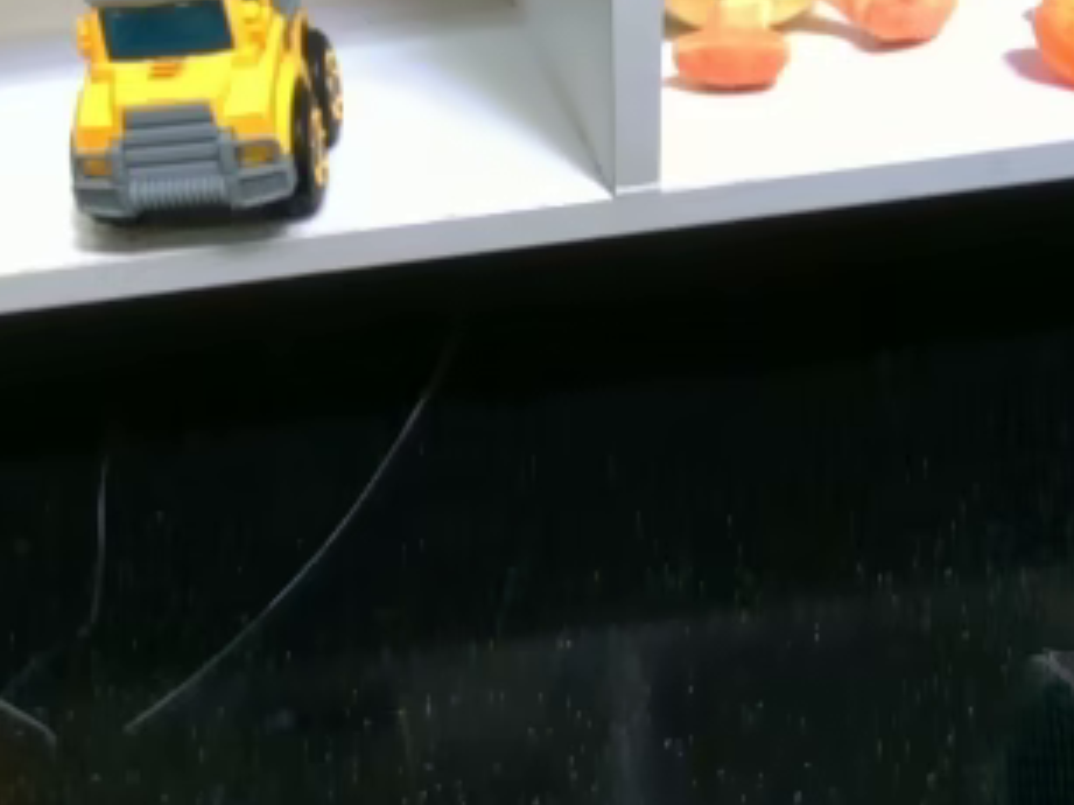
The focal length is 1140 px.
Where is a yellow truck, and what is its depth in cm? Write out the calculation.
Location: (204, 61)
Edge pixels: (84, 61), (329, 51)
Apparent size = √((329 - 84)² + (61 - 51)²) = 245 px
Real size ≈ 6.7 cm
Distance = focal length · real size / apparent size = 1140 · 6.7 / 245 = 31.2 cm
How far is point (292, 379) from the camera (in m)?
0.403
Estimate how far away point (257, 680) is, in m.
0.292
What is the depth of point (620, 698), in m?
0.275
